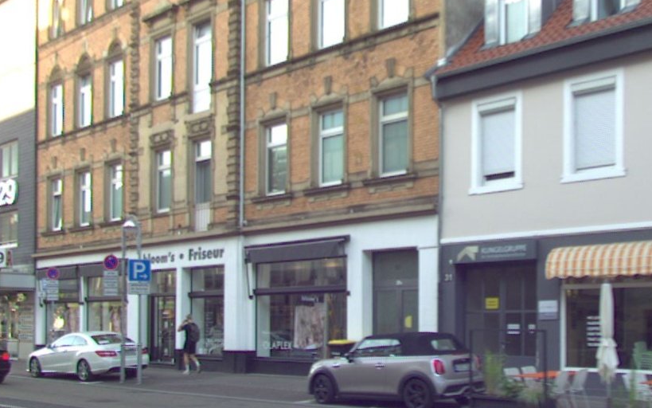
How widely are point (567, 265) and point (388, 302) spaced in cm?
650

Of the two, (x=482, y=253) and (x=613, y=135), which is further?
(x=482, y=253)

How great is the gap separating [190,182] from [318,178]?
569 cm

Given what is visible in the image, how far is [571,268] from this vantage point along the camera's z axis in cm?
1630

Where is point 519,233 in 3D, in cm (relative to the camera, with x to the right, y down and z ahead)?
(439, 63, 1782)

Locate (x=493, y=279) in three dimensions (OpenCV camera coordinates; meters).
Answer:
(4.40, 1.90, 20.52)

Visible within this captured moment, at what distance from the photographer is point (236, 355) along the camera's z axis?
2404 cm

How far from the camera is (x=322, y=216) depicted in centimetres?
2229

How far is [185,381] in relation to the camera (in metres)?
22.4

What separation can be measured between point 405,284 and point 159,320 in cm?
1175

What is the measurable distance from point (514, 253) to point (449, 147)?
326cm

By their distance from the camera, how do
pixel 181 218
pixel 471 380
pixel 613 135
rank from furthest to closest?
pixel 181 218
pixel 613 135
pixel 471 380

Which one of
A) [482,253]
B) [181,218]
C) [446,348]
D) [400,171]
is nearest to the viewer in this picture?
[446,348]

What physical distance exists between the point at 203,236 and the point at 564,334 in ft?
41.2

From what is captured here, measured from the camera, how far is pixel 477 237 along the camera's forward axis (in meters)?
18.6

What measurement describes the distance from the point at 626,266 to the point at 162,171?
17.3 metres

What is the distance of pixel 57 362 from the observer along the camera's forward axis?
2374 cm

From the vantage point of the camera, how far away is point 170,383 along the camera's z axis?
21718mm

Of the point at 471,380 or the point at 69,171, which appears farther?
the point at 69,171

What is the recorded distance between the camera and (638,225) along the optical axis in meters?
15.9

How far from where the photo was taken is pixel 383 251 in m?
21.1

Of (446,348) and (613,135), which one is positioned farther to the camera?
(613,135)

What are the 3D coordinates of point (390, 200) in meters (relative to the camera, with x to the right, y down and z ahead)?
(1.69, -0.07, 20.70)
